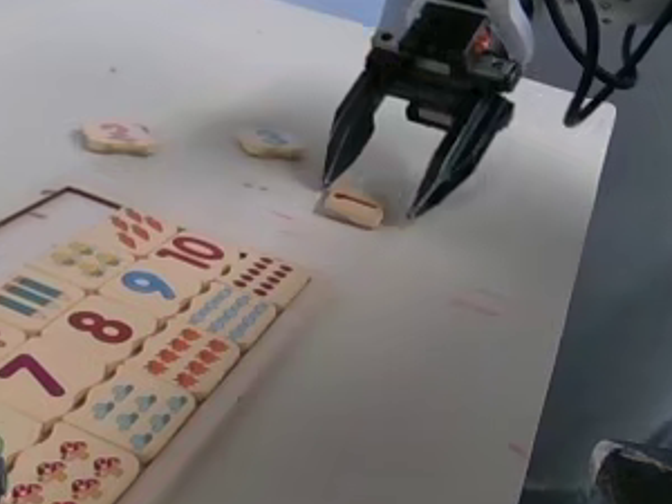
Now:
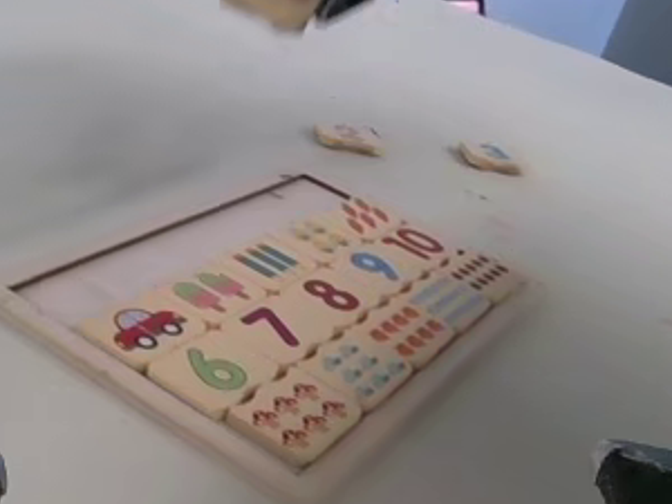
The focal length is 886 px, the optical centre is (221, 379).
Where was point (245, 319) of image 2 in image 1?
[1, 372]
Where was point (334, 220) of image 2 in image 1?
[103, 237]
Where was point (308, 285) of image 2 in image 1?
[73, 319]
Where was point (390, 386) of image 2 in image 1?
[172, 426]
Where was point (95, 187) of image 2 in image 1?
out of view
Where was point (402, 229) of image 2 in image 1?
[178, 238]
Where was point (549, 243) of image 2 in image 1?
[334, 231]
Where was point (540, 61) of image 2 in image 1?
[313, 35]
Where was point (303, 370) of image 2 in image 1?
[71, 425]
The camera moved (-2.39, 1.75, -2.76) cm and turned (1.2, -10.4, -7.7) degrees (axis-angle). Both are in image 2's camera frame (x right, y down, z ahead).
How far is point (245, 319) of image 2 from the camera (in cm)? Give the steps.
Same point in image 1: (1, 372)
Lens distortion: small
Corrected for the turn = (1, 372) rotated by (-1.2, 10.4, 7.7) degrees = (167, 373)
Parallax in x = 167 - 245 = -78 px
Pixels from centre = 167 - 221 = -54 px
Depth = (focal length × move right - pixels from centre × move ahead) / parallax = (886 × (-2.39) - (-54) × (-2.76)) / (-78) = (-2117.54 - 149.04) / (-78) = -2266.58 / (-78) = 29.1 cm
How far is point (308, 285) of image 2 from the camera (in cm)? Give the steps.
Same point in image 1: (73, 319)
Lens distortion: small
Corrected for the turn = (73, 319) rotated by (-1.2, 10.4, 7.7) degrees = (243, 330)
Parallax in x = 243 - 308 = -65 px
Pixels from centre = 243 - 221 = 22 px
Depth = (focal length × move right - pixels from centre × move ahead) / parallax = (886 × (-2.39) - 22 × (-2.76)) / (-65) = (-2117.54 - (-60.72)) / (-65) = -2056.82 / (-65) = 31.6 cm
